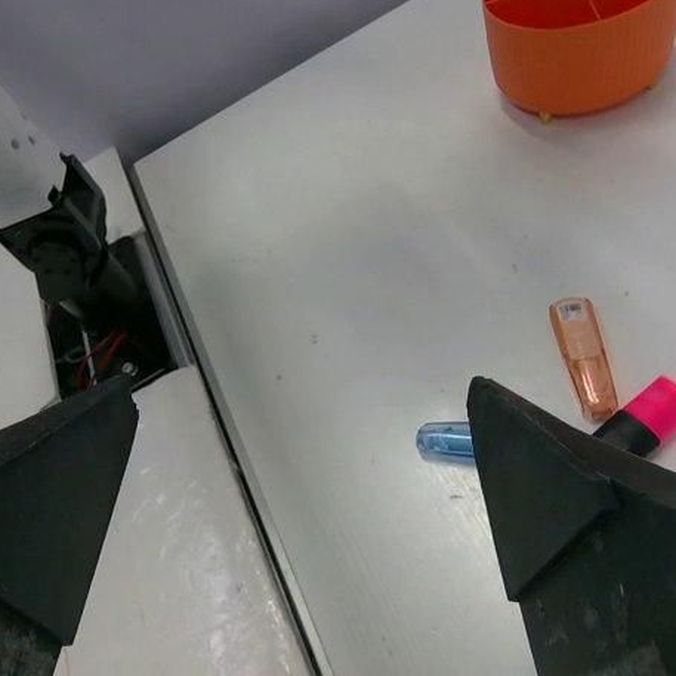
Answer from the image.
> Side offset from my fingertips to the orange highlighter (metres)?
0.167 m to the right
